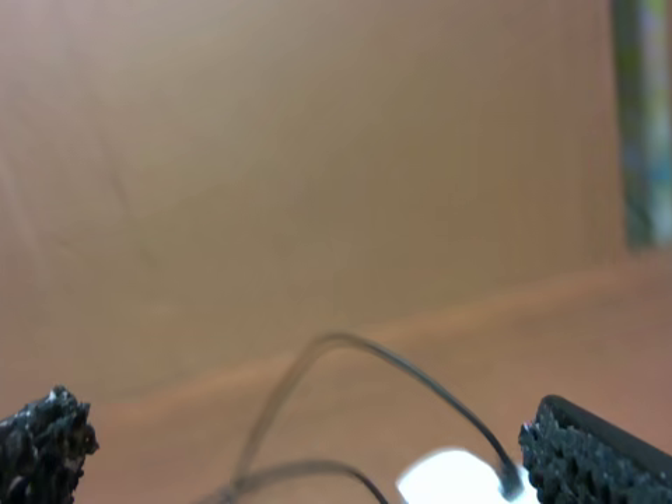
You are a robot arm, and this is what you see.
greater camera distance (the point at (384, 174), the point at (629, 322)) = point at (384, 174)
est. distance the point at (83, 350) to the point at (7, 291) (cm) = 12.6
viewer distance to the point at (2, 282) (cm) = 58.4
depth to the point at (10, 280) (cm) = 58.5
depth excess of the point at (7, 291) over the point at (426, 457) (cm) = 19.9
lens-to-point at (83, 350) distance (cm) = 61.6
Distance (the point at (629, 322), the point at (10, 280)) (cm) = 75.9
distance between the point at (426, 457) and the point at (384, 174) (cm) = 35.7
